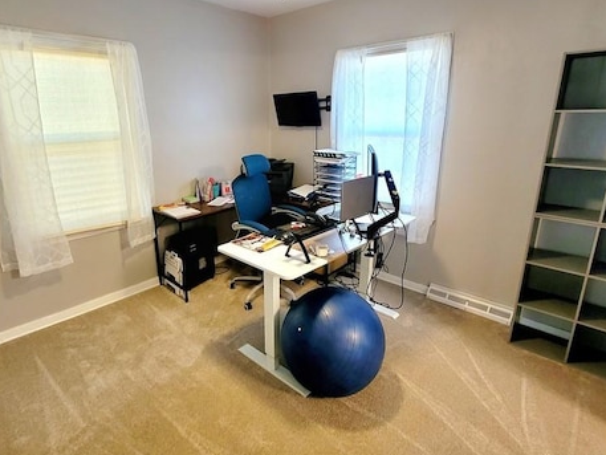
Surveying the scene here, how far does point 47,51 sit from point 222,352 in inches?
92.9

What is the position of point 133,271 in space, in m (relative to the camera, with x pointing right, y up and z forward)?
(-1.52, -0.38, 2.99)

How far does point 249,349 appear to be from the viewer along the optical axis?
2369mm

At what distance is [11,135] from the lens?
202 cm

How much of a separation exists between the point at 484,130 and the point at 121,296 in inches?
126

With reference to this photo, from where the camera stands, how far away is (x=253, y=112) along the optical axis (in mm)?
3709

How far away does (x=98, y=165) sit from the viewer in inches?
101

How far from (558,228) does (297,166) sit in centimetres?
231

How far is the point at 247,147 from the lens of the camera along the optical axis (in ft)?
12.3

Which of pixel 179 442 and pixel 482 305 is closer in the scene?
pixel 179 442

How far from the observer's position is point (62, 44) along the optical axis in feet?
7.18

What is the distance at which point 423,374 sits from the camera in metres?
2.25

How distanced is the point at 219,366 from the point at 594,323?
2.29 m

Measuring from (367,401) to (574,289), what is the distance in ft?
5.39

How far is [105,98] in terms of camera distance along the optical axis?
247 cm

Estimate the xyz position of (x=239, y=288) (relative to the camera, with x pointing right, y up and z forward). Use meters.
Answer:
(-0.60, -0.55, 3.20)

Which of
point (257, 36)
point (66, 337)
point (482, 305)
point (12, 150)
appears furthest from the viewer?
point (257, 36)

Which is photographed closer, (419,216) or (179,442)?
(179,442)

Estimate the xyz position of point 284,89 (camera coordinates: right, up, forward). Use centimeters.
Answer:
(-22, 151, 370)

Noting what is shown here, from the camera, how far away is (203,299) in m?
2.99

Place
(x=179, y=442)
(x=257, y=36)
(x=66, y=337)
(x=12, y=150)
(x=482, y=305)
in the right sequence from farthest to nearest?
(x=257, y=36)
(x=482, y=305)
(x=66, y=337)
(x=12, y=150)
(x=179, y=442)

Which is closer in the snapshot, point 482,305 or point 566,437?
point 566,437

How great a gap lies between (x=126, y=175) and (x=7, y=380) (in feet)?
5.09
